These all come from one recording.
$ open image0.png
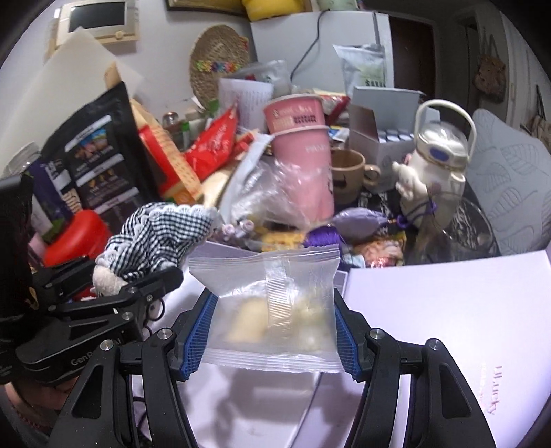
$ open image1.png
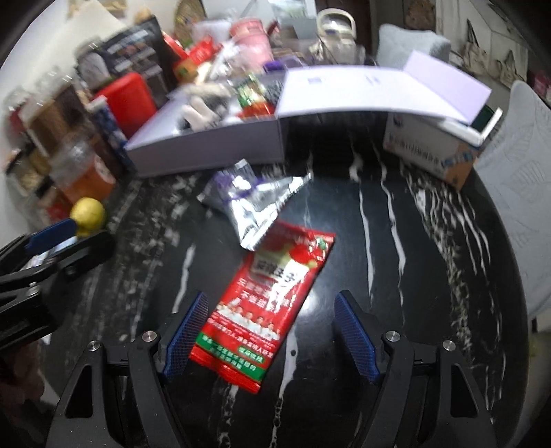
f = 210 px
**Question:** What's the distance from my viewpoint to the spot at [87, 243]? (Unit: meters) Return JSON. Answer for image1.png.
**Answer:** {"answer_m": 0.089}

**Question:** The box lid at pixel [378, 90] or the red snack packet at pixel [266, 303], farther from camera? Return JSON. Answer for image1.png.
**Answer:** {"answer": "box lid"}

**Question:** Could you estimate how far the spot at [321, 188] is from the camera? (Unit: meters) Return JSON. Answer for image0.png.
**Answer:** {"answer_m": 0.242}

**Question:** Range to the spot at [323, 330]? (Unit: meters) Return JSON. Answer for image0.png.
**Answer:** {"answer_m": 0.097}

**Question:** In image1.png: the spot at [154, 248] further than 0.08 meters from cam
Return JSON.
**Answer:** {"answer": true}

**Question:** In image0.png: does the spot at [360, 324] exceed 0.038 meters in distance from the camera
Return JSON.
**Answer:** {"answer": true}

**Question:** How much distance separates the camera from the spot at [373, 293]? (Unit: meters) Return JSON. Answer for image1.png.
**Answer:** {"answer_m": 0.140}

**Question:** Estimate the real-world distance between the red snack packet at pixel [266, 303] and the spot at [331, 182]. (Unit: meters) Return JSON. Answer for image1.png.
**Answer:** {"answer_m": 0.137}

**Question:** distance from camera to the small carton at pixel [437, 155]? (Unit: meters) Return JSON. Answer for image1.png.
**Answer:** {"answer_m": 0.174}

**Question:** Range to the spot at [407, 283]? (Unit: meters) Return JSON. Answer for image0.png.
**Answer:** {"answer_m": 0.146}

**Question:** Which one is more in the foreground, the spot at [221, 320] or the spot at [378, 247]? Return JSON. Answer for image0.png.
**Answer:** {"answer": "spot at [221, 320]"}

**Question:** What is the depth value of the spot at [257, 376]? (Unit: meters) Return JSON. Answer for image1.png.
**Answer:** {"answer_m": 0.114}

